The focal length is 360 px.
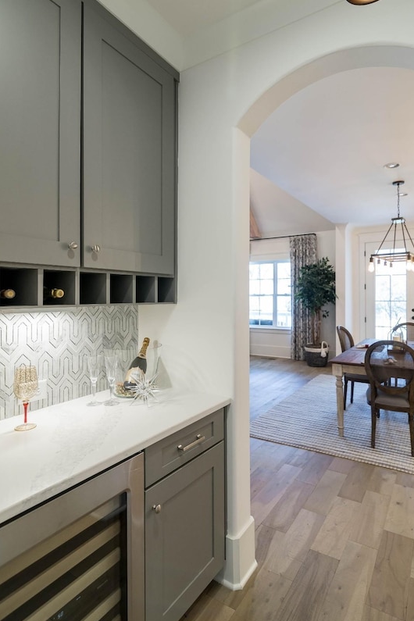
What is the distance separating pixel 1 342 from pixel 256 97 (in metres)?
1.58

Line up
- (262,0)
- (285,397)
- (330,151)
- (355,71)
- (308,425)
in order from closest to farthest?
1. (262,0)
2. (355,71)
3. (330,151)
4. (308,425)
5. (285,397)

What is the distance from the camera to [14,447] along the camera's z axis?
4.25 feet

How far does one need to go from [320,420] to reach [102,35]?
3930mm

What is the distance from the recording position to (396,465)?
3.04 meters

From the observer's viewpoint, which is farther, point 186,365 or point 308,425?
point 308,425

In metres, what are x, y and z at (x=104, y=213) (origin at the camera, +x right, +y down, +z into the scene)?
(-0.43, -0.41, 1.53)

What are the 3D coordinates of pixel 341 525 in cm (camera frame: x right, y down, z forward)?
(84, 133, 232)

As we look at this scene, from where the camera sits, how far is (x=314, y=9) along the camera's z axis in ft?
4.92

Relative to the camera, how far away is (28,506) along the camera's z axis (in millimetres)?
990

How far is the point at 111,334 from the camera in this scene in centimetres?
202

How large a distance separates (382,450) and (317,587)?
1.82 m

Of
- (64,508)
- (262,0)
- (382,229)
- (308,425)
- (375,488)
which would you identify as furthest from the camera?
(382,229)

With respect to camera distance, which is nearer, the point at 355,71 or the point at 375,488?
the point at 355,71

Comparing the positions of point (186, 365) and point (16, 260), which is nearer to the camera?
point (16, 260)

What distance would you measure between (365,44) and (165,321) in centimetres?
159

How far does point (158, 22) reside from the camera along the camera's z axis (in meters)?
1.74

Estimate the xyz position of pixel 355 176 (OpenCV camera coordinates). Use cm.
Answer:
(172, -155, 404)

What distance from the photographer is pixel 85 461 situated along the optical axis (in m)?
1.16

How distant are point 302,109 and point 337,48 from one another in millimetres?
1200

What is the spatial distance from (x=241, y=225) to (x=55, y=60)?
1.03 meters

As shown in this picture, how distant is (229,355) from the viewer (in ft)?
5.98

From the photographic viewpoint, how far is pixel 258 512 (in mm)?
2469
